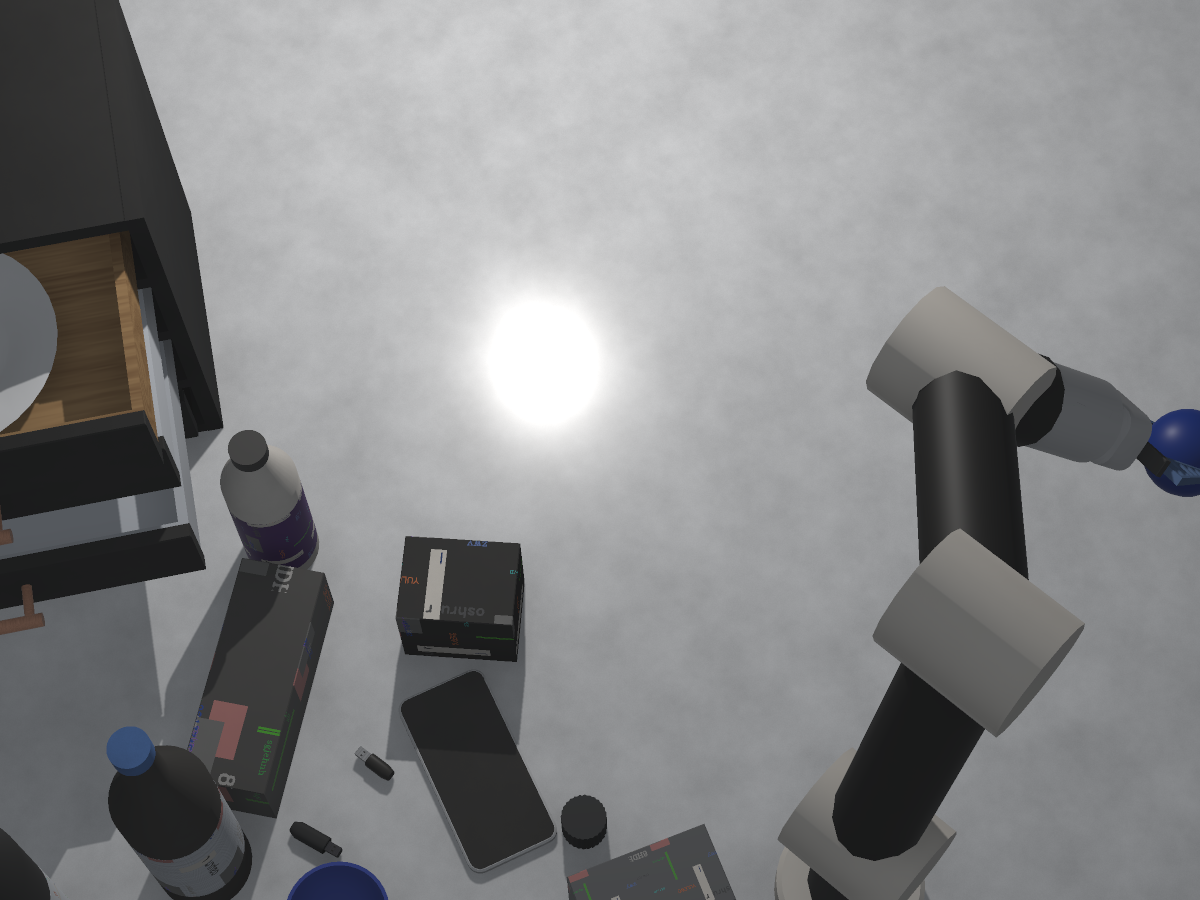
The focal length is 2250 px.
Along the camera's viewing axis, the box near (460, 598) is one hundred seventy-nine centimetres out.
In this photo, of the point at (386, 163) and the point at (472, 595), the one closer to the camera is the point at (472, 595).
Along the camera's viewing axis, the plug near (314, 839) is one hundred seventy-nine centimetres out.
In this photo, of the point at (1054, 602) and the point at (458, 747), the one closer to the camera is the point at (1054, 602).
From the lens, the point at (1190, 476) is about one hundred sixty-two centimetres away.
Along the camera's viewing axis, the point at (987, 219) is two hundred four centimetres out.
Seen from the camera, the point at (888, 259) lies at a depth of two hundred two centimetres.
